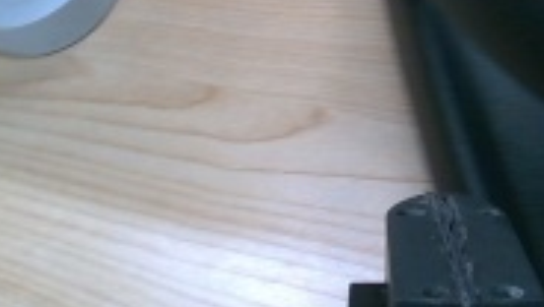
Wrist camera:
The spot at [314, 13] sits 7.4in from the camera.
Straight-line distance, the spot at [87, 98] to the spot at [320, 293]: 3.8in.
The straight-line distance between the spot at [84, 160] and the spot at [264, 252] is 2.5in.
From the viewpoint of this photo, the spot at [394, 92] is 6.5in away.
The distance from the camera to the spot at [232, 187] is 6.5in.
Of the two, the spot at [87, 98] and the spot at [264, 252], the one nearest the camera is the spot at [264, 252].
